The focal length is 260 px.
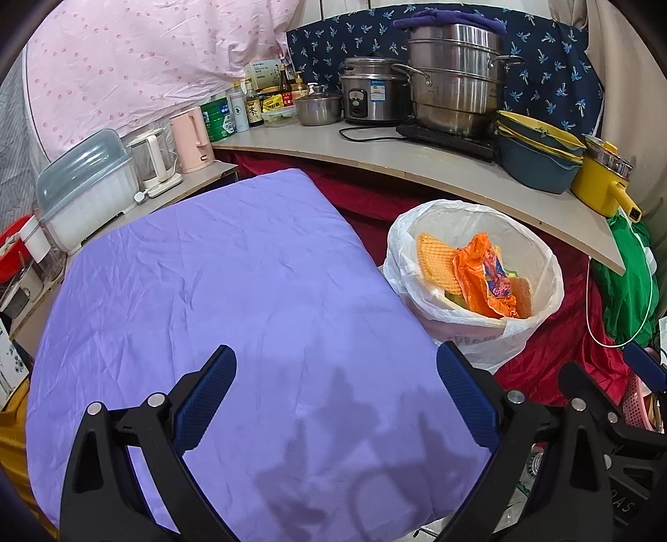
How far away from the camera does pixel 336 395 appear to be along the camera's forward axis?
0.213m

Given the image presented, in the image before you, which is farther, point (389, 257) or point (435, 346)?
point (389, 257)

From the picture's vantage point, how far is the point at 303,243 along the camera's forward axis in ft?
1.233

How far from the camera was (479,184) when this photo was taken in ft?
1.384

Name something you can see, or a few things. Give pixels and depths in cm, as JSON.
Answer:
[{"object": "purple-covered table", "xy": [234, 292], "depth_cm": 31.1}, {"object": "white-lined trash bin", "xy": [404, 247], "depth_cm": 30.1}, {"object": "orange wrapper", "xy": [483, 279], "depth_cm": 24.4}]

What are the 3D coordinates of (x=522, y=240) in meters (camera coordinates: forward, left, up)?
(0.335, -0.307, 0.049)

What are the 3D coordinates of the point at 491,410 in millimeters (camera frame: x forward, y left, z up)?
(61, -49, -44)

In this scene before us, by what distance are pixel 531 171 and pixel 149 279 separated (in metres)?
0.755

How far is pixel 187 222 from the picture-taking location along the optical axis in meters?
0.456

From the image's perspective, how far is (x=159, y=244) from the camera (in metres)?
0.410

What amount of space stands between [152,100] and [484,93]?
44.80 inches

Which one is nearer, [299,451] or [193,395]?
[193,395]

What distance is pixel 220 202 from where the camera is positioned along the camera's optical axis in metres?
0.503

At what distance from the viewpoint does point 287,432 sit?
0.187 m

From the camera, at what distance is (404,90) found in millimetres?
698

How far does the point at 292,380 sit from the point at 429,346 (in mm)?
142

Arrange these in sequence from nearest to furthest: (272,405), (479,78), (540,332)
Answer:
(272,405) → (479,78) → (540,332)

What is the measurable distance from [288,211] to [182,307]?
0.813 feet
